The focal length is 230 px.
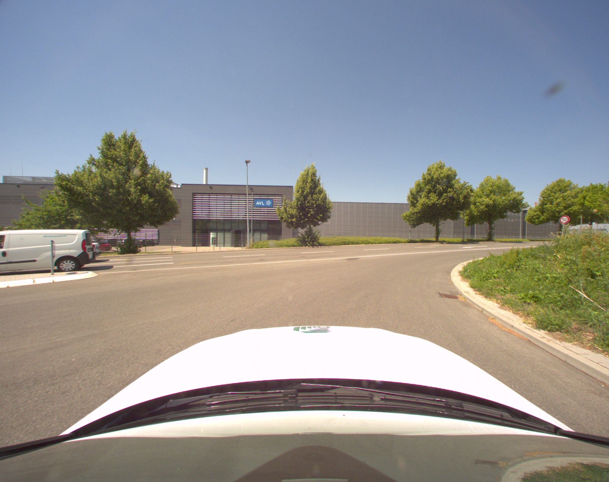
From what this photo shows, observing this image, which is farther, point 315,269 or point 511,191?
point 511,191

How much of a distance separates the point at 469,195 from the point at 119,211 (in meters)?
34.9

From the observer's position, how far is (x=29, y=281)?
295 inches

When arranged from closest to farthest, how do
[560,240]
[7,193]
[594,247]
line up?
[594,247] < [560,240] < [7,193]

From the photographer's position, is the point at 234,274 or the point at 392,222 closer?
the point at 234,274

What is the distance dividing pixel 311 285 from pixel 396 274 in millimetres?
4174

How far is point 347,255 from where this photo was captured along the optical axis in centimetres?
1640

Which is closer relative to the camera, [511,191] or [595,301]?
[595,301]

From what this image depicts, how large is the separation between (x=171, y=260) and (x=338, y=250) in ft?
42.4

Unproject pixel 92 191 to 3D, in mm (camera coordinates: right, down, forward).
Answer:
(-15338, -3353, 16195)

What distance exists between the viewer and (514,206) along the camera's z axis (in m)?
31.0

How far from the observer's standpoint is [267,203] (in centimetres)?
4339

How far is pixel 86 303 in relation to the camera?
5.38 metres

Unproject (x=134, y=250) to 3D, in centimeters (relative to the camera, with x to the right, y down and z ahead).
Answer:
(-1476, 93, 1930)

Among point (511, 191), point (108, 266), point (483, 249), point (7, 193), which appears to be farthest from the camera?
point (7, 193)

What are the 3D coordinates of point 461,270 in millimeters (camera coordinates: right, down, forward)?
(5870, 1174, 8748)

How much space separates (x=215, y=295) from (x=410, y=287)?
19.0 ft

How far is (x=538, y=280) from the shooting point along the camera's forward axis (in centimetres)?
646

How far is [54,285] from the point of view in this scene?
7.48m

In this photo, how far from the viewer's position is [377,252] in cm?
1840

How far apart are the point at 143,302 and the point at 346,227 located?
41.2 meters

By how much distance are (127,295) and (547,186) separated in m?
56.1

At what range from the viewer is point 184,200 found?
139 ft
